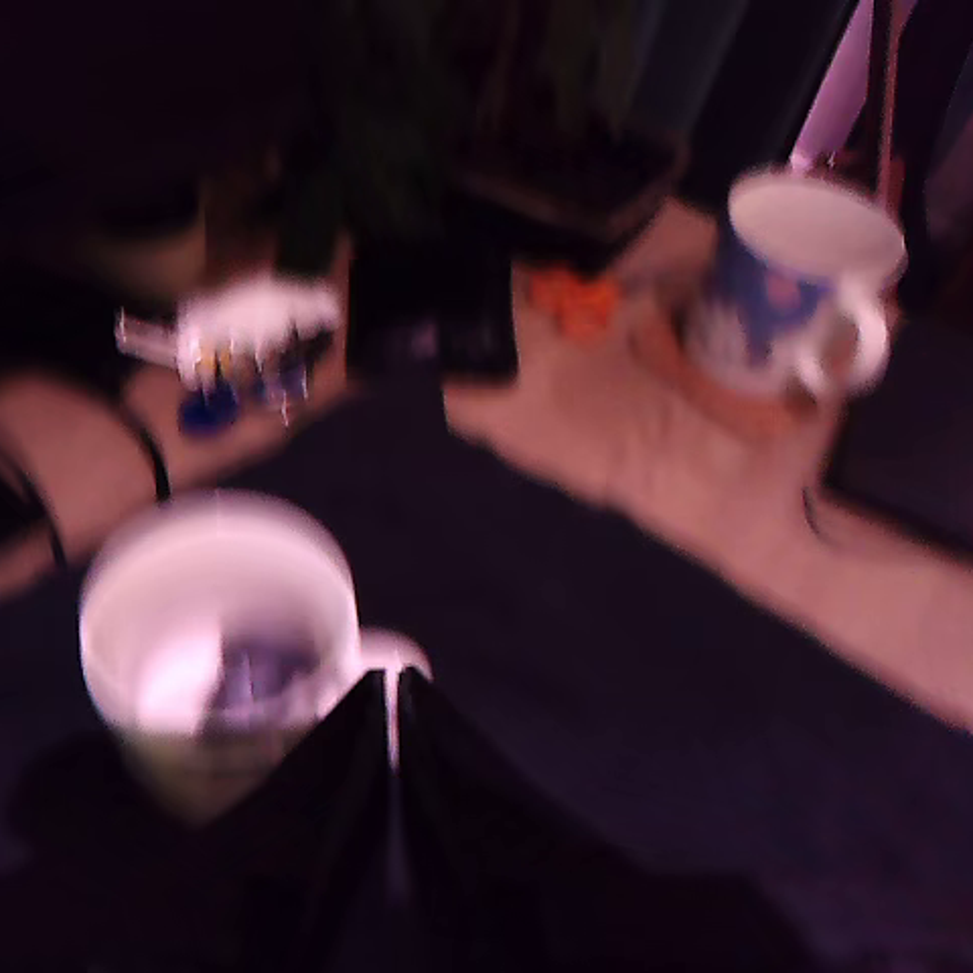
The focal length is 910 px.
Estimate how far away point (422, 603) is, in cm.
35.1
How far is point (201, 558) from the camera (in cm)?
30.2
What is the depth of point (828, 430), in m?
0.466
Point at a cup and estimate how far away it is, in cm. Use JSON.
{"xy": [221, 643], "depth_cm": 32.8}
